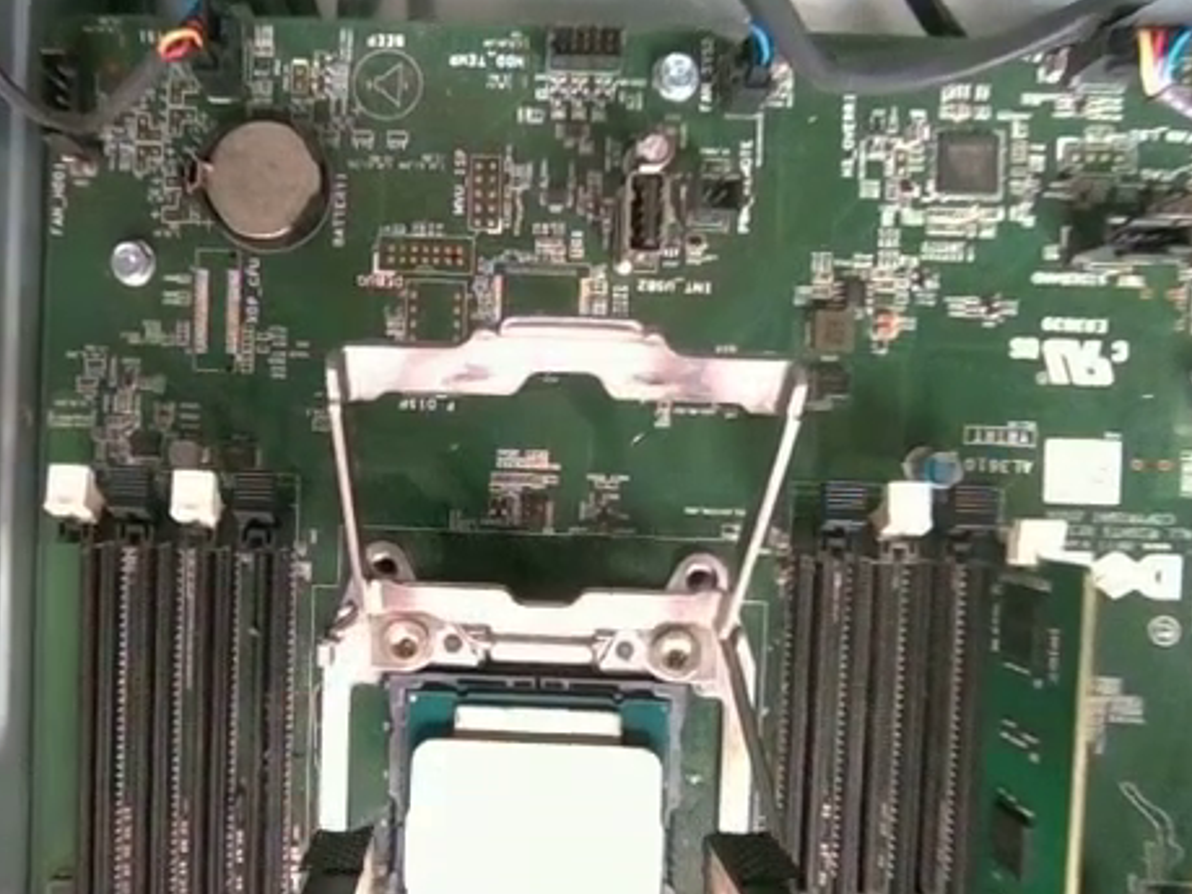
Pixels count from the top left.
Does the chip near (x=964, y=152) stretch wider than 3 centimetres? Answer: No.
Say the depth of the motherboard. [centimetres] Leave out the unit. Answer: 18.4
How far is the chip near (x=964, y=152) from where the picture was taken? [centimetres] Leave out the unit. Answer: 18.1
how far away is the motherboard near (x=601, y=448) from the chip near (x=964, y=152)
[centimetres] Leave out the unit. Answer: 8.3
